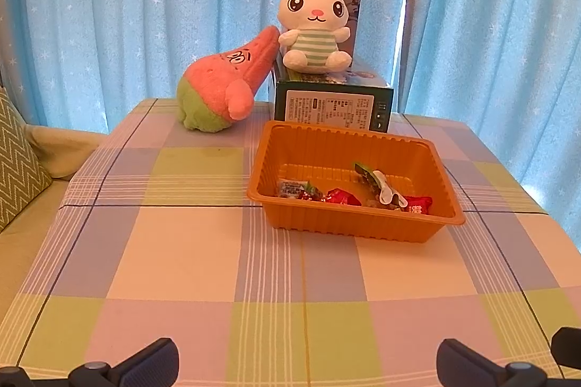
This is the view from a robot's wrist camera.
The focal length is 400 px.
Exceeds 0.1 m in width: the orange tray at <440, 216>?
yes
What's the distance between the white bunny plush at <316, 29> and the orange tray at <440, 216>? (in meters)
approximately 0.376 m
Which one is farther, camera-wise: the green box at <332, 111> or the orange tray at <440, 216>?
the green box
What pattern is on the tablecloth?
It has a pastel plaid pattern of colored blocks and thin stripes.
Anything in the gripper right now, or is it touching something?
The gripper isn't holding or touching anything that I can see.
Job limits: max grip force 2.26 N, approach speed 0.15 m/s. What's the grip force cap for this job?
2.26 N
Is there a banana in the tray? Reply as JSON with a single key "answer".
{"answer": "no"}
